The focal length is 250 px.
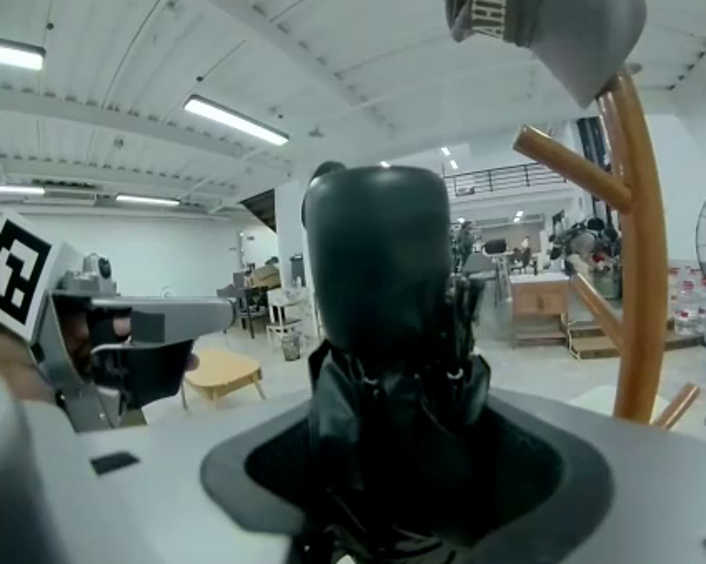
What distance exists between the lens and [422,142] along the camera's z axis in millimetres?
2835

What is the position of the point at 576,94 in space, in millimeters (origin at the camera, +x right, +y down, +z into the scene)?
(172, -151, 116)

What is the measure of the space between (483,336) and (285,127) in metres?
3.549

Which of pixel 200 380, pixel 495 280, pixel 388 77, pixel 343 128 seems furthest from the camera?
pixel 495 280

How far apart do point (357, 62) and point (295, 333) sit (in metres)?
3.171

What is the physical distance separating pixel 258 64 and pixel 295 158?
1.951m

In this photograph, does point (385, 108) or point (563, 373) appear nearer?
point (563, 373)

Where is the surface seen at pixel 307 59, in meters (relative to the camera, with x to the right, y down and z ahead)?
(-0.449, -1.749, 1.586)

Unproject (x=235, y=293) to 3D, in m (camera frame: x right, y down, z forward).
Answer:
(-2.108, 0.223, 4.440)

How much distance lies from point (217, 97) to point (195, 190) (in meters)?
2.625

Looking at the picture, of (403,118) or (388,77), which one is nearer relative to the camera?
(388,77)

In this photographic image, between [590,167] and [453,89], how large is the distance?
2912 millimetres

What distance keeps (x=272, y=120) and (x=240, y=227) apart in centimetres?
374.2

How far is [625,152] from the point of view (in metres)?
0.090

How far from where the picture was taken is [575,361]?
1.667m

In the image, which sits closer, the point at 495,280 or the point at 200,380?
the point at 200,380

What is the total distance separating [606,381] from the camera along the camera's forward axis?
4.111ft

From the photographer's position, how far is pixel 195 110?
1824mm

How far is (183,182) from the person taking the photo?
157.30 inches

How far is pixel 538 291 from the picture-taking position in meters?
2.081

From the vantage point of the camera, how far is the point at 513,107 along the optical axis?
2.094m

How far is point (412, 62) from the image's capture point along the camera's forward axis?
5.610 feet

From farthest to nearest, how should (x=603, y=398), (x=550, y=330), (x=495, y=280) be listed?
(x=495, y=280) → (x=550, y=330) → (x=603, y=398)
